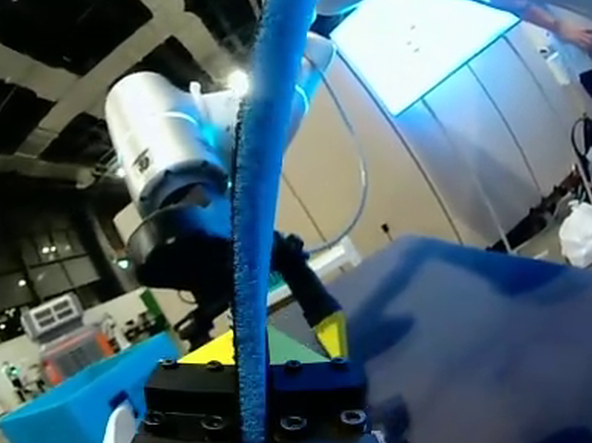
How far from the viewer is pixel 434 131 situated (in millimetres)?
1924

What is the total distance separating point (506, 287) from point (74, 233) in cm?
901.4

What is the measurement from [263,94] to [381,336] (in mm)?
445

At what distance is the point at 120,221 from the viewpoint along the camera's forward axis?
260.5cm

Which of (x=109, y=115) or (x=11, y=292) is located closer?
(x=109, y=115)

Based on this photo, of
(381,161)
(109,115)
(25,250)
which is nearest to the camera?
(109,115)

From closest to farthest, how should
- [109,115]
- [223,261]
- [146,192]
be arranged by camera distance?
[223,261], [146,192], [109,115]

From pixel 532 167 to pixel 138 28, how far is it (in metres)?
5.750

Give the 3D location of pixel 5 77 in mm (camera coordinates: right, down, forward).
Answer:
(-4663, -2337, 3275)

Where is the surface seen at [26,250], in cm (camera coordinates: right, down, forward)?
(-644.2, 81.6, 584.1)

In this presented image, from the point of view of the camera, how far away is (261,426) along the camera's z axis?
6.8 cm

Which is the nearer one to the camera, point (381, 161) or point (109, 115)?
point (109, 115)

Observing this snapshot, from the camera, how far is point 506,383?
0.196 metres

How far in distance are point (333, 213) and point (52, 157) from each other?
6.889 metres

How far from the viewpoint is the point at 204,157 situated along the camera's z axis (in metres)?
0.283

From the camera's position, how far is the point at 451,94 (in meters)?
1.935

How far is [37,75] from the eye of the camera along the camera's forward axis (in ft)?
12.235

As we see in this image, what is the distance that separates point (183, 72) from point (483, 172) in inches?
219.99

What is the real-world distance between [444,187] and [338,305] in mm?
1999

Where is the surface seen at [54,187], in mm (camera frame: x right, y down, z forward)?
(-6298, -828, 6768)

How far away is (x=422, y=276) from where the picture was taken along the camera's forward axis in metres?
0.545

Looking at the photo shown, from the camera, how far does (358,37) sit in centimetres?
170.6

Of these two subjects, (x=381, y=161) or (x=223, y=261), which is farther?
(x=381, y=161)
